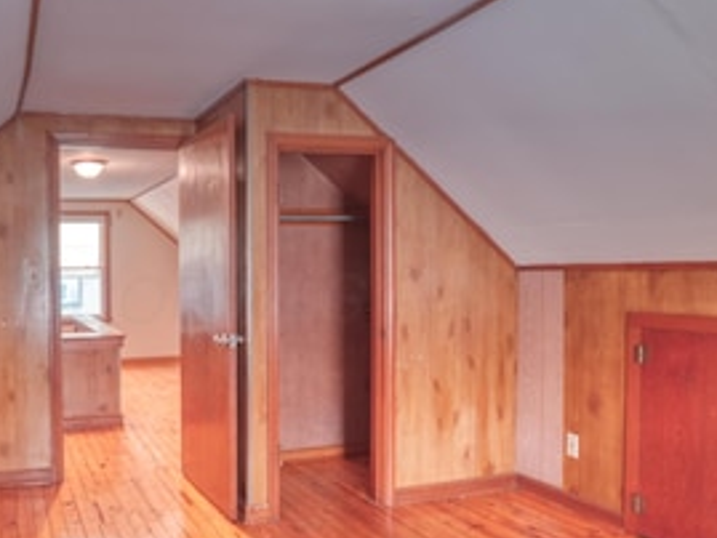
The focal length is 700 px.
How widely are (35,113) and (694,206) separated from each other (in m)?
3.04

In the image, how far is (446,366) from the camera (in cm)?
385

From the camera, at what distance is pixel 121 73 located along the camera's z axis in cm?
298

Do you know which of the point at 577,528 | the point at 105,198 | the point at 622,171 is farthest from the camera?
the point at 105,198

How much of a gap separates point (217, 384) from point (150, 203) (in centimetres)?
502

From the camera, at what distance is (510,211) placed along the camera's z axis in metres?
3.62

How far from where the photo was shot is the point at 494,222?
3783 millimetres

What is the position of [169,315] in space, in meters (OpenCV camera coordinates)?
(-2.42, 0.59, 8.56)

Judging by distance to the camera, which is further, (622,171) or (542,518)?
(542,518)

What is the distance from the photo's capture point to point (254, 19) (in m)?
2.52

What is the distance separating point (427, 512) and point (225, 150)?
6.72 feet

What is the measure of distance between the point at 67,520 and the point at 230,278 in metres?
1.41

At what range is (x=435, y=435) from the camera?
383 centimetres

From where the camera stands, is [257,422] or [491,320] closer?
[257,422]

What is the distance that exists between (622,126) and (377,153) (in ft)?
3.96

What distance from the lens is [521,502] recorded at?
3.88 metres

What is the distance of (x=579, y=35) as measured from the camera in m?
2.46

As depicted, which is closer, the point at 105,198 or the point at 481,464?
the point at 481,464

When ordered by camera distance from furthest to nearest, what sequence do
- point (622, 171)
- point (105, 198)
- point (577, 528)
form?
point (105, 198) > point (577, 528) > point (622, 171)

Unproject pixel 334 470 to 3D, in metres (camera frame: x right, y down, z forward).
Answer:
(-0.18, 1.23, 4.31)

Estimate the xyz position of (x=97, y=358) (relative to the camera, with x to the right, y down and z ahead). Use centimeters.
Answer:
(-198, 67, 499)

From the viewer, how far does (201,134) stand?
361 centimetres

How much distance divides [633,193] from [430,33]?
3.28 feet
